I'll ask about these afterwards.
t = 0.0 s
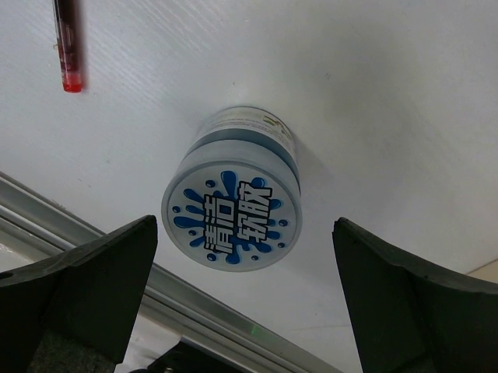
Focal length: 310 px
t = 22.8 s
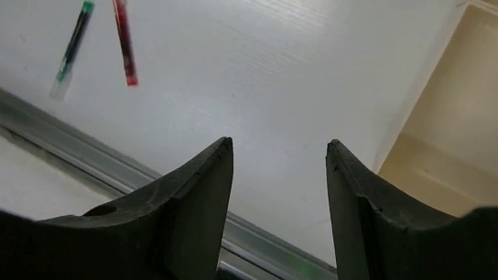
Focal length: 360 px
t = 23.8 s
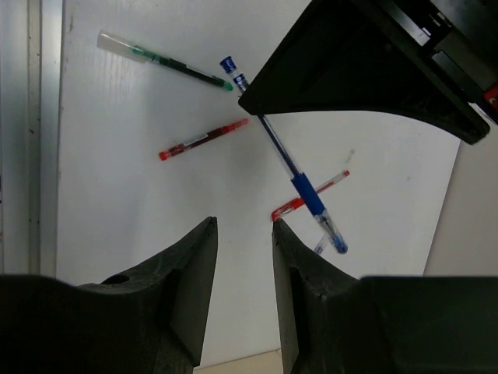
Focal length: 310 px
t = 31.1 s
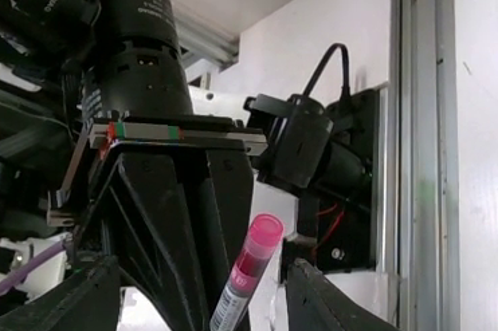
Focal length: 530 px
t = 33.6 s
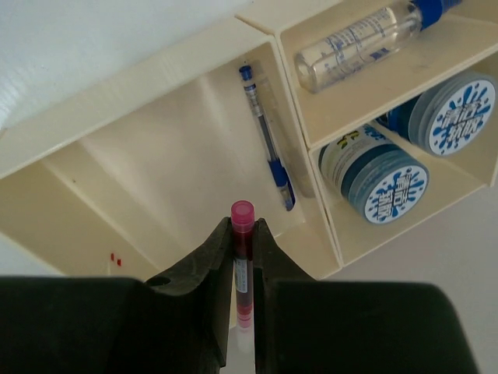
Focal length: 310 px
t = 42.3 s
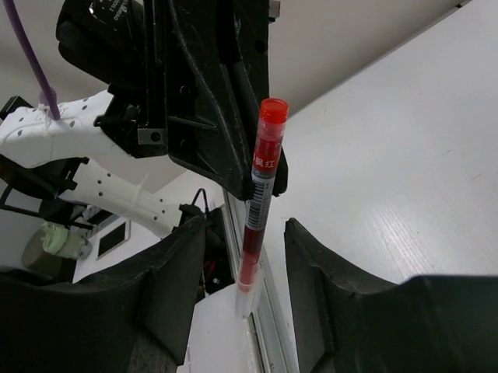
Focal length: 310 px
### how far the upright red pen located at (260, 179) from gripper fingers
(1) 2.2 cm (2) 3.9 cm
(2)

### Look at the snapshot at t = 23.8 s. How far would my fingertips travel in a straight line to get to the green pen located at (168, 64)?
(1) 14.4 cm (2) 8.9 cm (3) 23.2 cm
(3)

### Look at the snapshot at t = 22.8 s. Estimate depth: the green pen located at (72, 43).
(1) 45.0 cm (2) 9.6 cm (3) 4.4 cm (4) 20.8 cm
(1)

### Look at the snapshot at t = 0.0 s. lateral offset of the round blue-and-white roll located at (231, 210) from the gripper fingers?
Left: 0.5 cm

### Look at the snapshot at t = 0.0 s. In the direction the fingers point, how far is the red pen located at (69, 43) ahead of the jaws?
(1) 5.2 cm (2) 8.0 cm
(2)

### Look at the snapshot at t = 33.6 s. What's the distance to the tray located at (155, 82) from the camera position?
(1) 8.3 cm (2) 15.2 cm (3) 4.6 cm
(2)

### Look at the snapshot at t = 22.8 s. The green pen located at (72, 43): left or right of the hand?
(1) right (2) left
(2)

